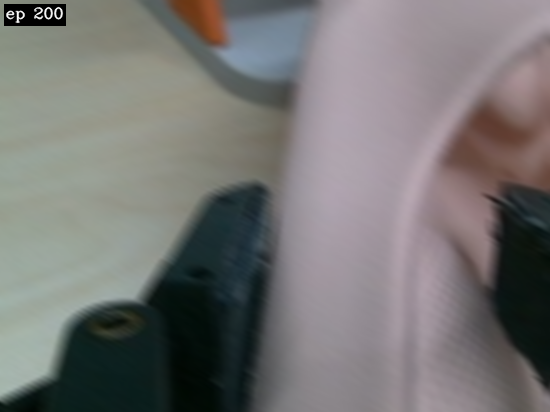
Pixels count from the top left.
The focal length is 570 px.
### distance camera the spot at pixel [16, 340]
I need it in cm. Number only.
14.7

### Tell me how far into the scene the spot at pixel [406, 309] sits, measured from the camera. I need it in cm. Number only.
7.7

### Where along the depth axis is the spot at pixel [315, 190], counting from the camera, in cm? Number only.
9.4

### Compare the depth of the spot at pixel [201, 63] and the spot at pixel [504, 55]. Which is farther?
spot at pixel [201, 63]

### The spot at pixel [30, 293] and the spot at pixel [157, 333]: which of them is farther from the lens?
spot at pixel [30, 293]

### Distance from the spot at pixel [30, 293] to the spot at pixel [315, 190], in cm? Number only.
9.9

